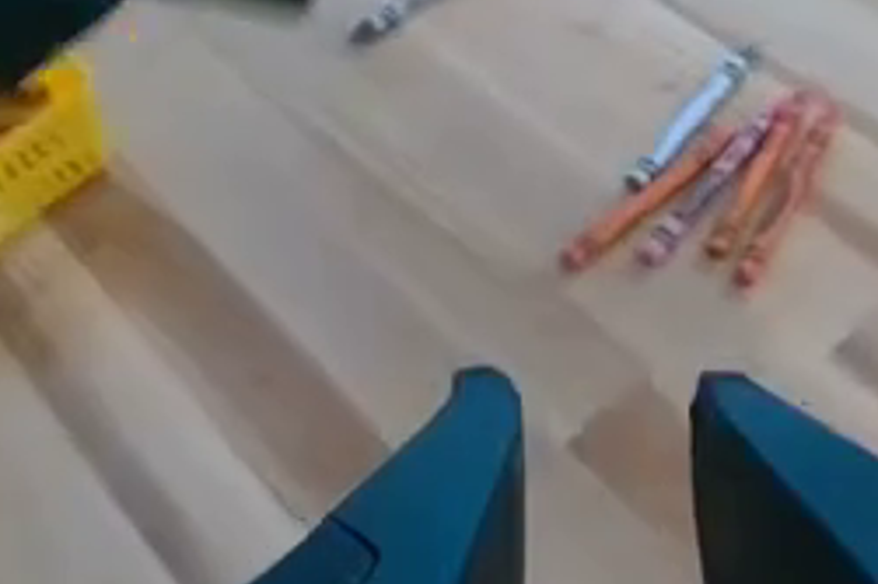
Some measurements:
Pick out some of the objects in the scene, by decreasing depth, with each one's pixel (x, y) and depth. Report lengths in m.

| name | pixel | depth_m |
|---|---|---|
| orange crayon | [788, 117] | 0.470 |
| orange crayon | [613, 225] | 0.450 |
| orange crayon | [760, 250] | 0.437 |

